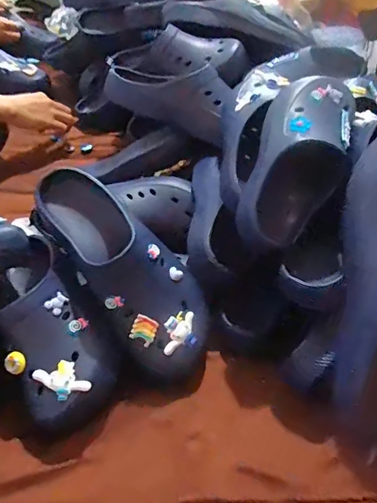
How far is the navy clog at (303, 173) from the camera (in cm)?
56.9
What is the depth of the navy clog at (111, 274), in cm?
56.2
